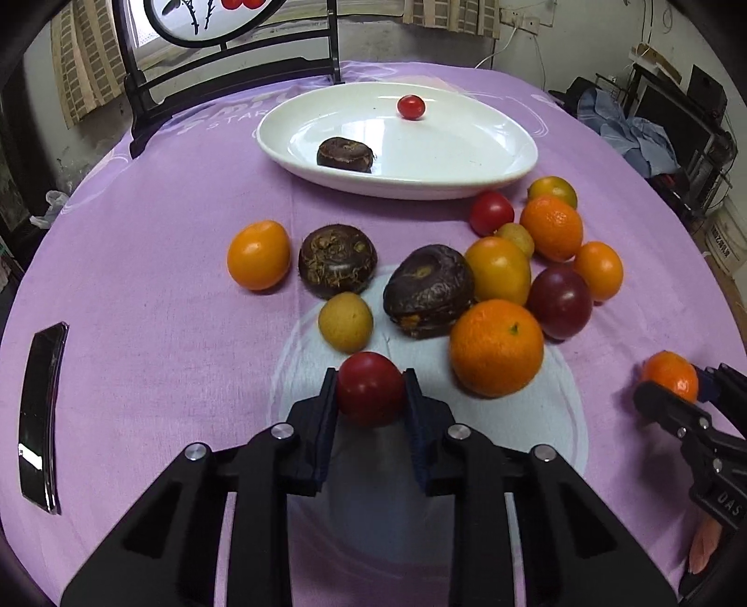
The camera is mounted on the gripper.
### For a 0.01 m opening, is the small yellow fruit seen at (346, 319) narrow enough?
no

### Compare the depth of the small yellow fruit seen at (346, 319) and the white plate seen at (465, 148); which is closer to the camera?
the small yellow fruit

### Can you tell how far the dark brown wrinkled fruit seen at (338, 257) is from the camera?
0.14 m

